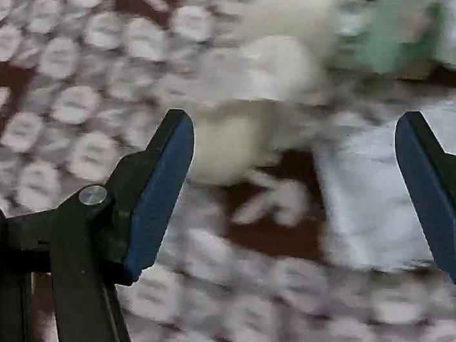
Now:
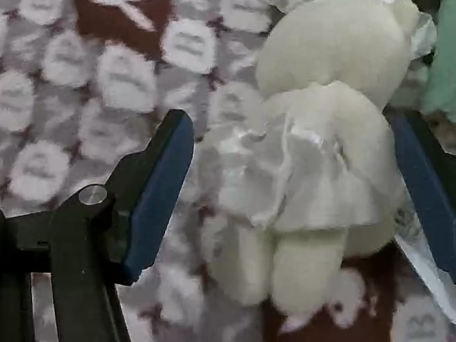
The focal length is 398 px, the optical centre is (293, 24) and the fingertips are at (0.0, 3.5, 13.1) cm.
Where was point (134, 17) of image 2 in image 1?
[153, 2]
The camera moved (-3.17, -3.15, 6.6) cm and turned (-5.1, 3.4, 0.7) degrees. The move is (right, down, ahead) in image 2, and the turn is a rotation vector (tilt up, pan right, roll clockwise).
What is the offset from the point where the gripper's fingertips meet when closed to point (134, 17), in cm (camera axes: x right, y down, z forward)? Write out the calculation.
Match in image 1: (153, 2)
Lens distortion: small
Corrected for the turn = (153, 2) rotated by (5.1, -3.4, -0.7) degrees = (124, -33)
Shift in y = -33 - 17 = -50 px
Pixels from centre = -33 - 24 = -57 px
Depth = (focal length × move down - pixels from centre × move ahead) / shift = (398 × (-3.15) - (-57) × 6.6) / (-50) = (-1253.7 - (-376.2)) / (-50) = -877.5 / (-50) = 17.6 cm
Right of the camera ≈ -7.4 cm
Down from the camera ≈ -0.4 cm
From the fingertips = (right, down, depth) - fingertips = (-7.4, -0.4, 17.6) - (0.0, 3.5, 13.1) = (-7.4, -3.9, 4.5) cm
Is that point where the fingertips would close? no
